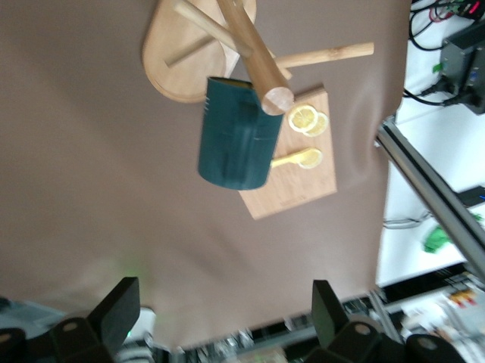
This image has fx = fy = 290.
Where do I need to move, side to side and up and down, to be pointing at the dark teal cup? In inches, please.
right: 0.2 inches / up: 3.8 inches
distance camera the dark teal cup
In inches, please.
9.9 inches
